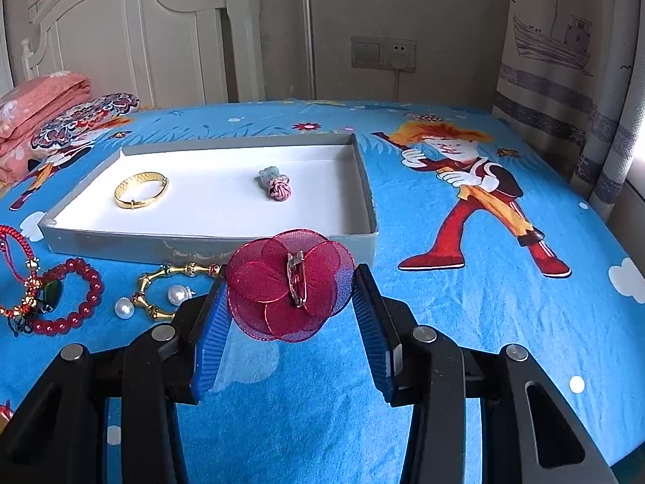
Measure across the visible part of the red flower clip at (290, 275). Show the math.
True span ≈ 4.3 cm
Endpoints: (290, 230), (290, 342)
Apparent span = 342 − 230 = 112 px
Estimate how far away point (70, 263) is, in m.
0.218
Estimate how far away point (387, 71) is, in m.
0.801
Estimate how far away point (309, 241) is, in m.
0.123
